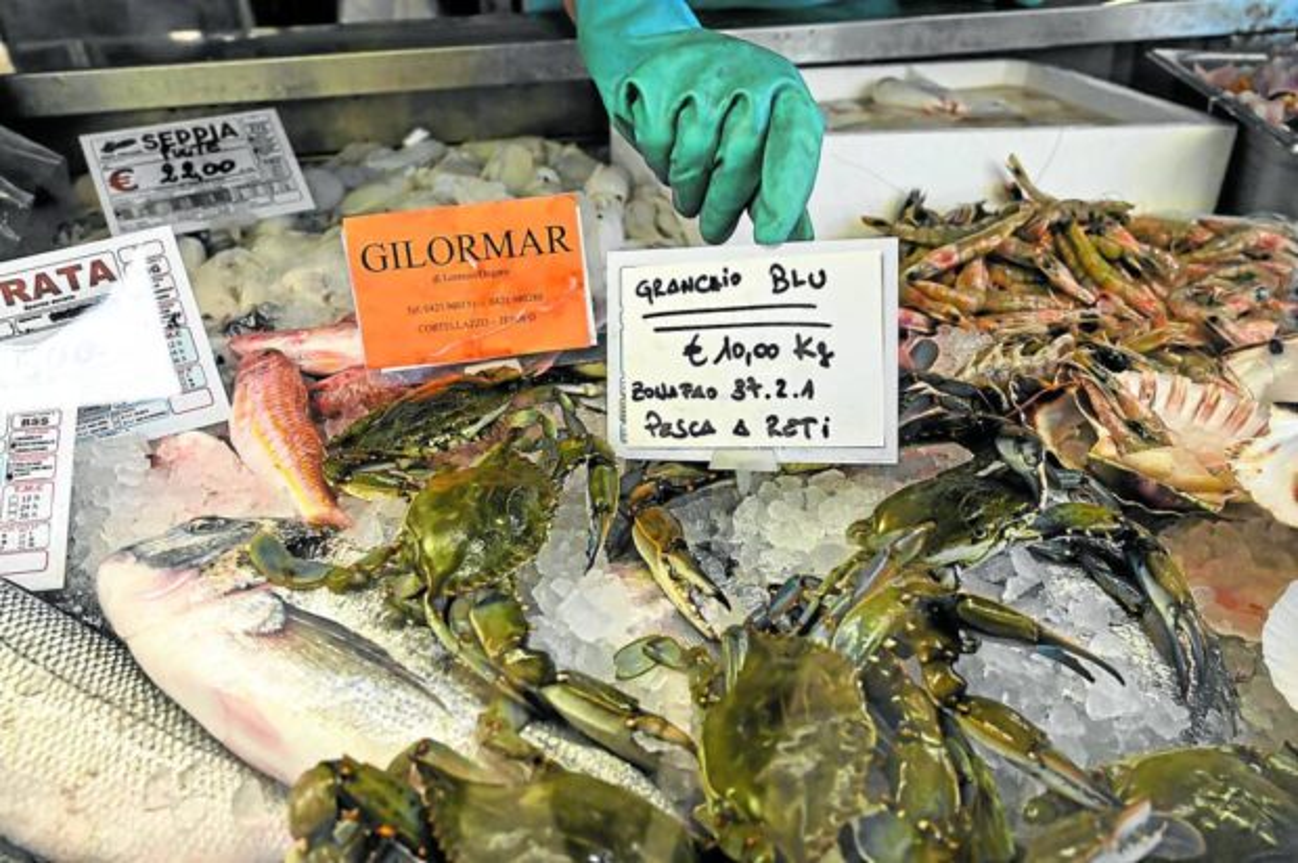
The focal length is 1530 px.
Could you tell me the width of the white price card @ (754,352) (cm)? Use a full sentence. -> Width-wise, the white price card @ (754,352) comes in at 13.9 centimetres.
Pick the nearer of the white plastic container and the whole fish @ (304,660). Use a full sentence. -> Looking at the white plastic container and the whole fish @ (304,660), what sits nearer the lens is the whole fish.
which is nearer, the metal tray @ (1252,145) or the white price card @ (754,352)
Use a full sentence. -> Of the white price card @ (754,352) and the metal tray @ (1252,145), the one nearer the lens is the white price card.
